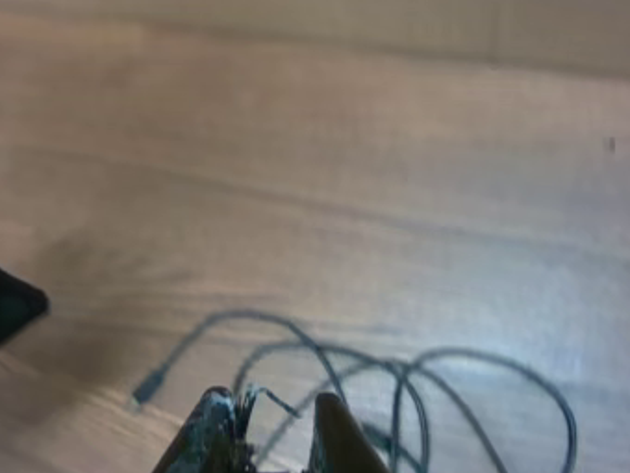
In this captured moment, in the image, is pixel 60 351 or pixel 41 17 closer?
pixel 60 351

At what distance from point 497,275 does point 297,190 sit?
0.19 metres

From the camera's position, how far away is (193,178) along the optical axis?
57.4 cm

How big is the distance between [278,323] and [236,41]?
0.980 feet

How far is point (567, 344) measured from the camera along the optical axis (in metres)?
0.46

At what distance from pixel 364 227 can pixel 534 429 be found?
7.86 inches

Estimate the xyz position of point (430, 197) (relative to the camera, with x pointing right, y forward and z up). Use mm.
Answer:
(97, 514, 33)

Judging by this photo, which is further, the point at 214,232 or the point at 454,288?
the point at 214,232

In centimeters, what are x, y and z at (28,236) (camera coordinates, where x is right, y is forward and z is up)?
(-29.2, 59.8, 0.0)

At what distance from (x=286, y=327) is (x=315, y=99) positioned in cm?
21.7

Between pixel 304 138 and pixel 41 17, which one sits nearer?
pixel 304 138

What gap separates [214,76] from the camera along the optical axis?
0.60m

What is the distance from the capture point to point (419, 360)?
18.76 inches

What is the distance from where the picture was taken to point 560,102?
0.51 meters

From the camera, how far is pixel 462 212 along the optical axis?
0.50 metres

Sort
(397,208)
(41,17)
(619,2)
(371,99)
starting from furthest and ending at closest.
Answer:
1. (41,17)
2. (371,99)
3. (397,208)
4. (619,2)

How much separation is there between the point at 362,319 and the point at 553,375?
0.15 m

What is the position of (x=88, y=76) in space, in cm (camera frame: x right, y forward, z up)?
(-25.2, 64.6, 17.7)

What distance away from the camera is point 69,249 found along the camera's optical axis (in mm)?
581

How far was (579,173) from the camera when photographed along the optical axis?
1.614ft

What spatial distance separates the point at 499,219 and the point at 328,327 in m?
0.16

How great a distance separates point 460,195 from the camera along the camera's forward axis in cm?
50.9

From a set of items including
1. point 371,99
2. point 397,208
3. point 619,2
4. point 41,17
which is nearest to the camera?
point 619,2
